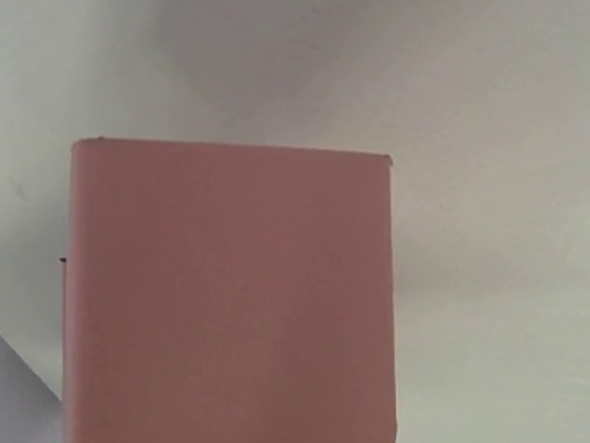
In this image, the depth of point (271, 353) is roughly 7.7 cm.
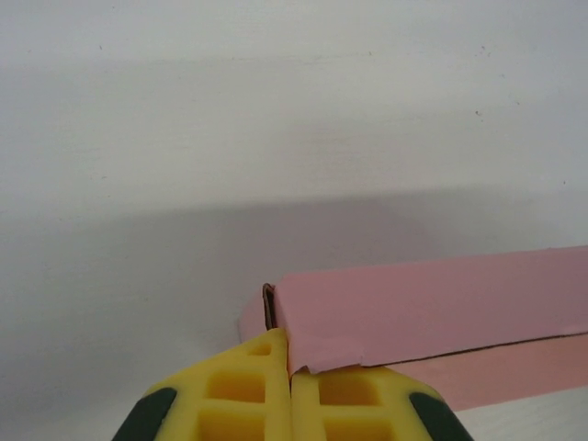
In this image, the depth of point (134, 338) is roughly 17.8 cm.
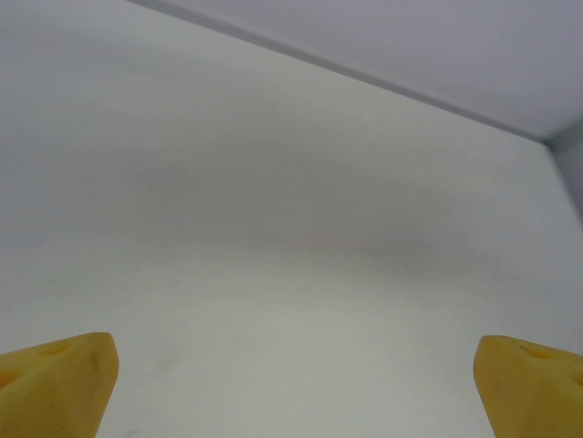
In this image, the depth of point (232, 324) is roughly 30.2 cm.
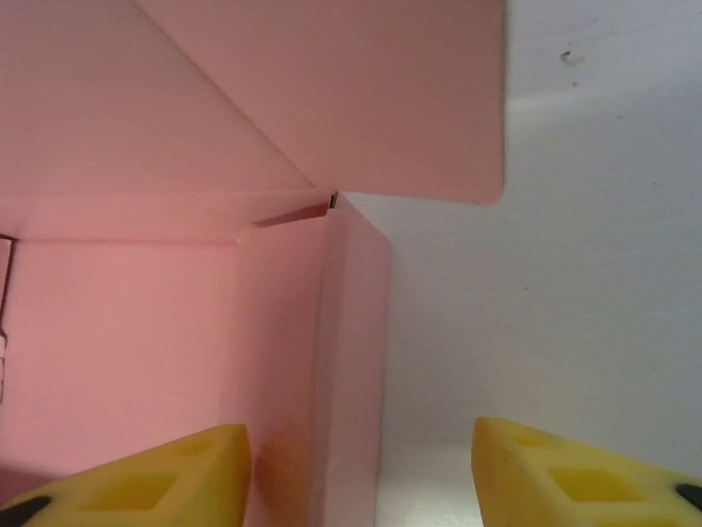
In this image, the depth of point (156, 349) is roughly 14.0 cm.
